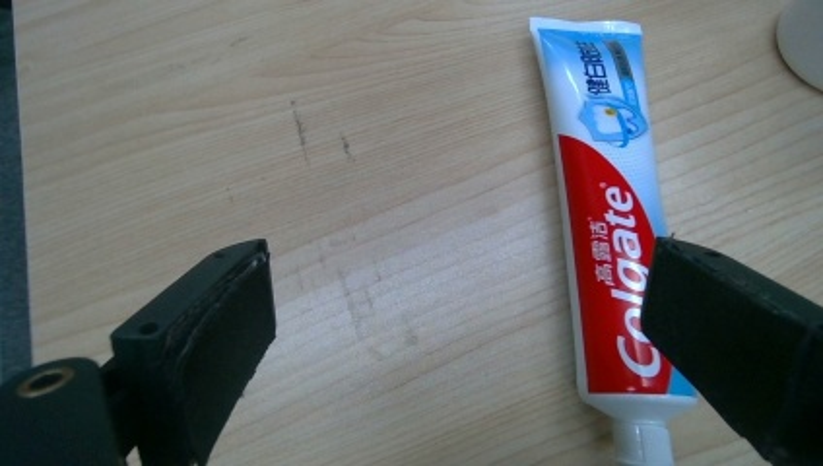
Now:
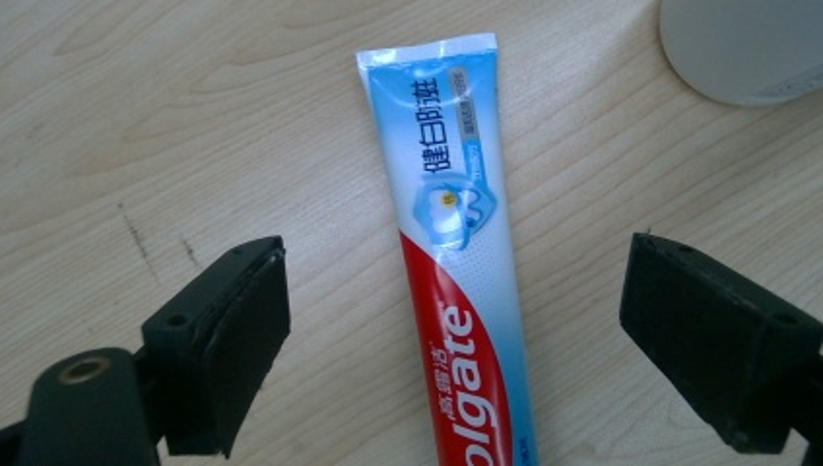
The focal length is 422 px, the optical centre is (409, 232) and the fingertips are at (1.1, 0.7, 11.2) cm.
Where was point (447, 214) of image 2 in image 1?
[609, 121]
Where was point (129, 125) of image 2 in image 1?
[319, 47]
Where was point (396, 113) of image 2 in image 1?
[563, 55]
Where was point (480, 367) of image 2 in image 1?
[640, 239]
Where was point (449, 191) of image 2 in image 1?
[610, 107]
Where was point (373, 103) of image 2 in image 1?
[542, 49]
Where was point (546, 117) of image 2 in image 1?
[679, 90]
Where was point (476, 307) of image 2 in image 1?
[636, 191]
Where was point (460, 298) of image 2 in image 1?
[622, 181]
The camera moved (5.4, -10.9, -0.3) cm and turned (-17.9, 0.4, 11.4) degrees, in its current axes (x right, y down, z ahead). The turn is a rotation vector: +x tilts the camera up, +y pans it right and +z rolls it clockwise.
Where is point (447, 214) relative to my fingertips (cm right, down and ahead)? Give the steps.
Same point in image 1: (609, 121)
Lens distortion: small
With the camera's turn undone = (609, 121) rotated by (17.9, -0.4, -11.4) degrees = (594, -83)
Shift in y = -83 - 214 = -297 px
Pixels from centre = -83 - 232 = -315 px
Depth = (focal length · move down - pixels from centre · move ahead) / shift = (422 · (-10.9) - (-315) · (-0.3)) / (-297) = (-4599.8 - 94.5) / (-297) = -4694.3 / (-297) = 15.8 cm
Right of the camera = (x - centre x) · depth / focal length = (447 - 409) · 15.8 / 422 = 1.4 cm
Down from the camera = (y - centre y) · depth / focal length = (214 - 232) · 15.8 / 422 = -0.7 cm
Offset = (right, down, depth) - fingertips = (1.4, -0.7, 15.8) - (1.1, 0.7, 11.2) = (0.3, -1.4, 4.6) cm
Is that point where the fingertips would close? no
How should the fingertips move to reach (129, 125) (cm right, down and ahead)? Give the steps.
Same point in image 1: (319, 47)
Lens distortion: small
With the camera's turn undone = (319, 47) rotated by (17.9, -0.4, -11.4) degrees = (239, -112)
Shift in y = -112 - 125 = -237 px
Pixels from centre = -112 - 232 = -344 px
Depth = (focal length · move down - pixels from centre · move ahead) / shift = (422 · (-10.9) - (-344) · (-0.3)) / (-237) = (-4599.8 - 103.2) / (-237) = -4703 / (-237) = 19.8 cm
Right of the camera ≈ -13.3 cm
Down from the camera ≈ -5.1 cm
Offset = (right, down, depth) - fingertips = (-13.3, -5.1, 19.8) - (1.1, 0.7, 11.2) = (-14.4, -5.8, 8.6) cm
Is that point where the fingertips would close? no
